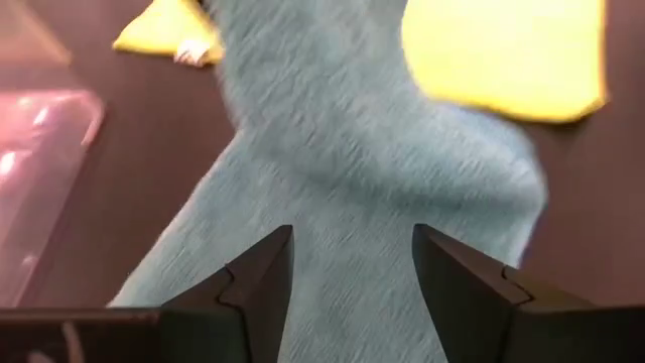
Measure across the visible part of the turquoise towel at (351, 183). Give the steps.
Physical size: about 14.9 cm
Edges: (231, 144), (526, 242)
Apparent size = sqrt((526 - 231)^2 + (242 - 144)^2) = 311 px
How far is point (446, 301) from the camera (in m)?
0.08
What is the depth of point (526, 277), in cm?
6.9
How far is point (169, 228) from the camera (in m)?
0.16
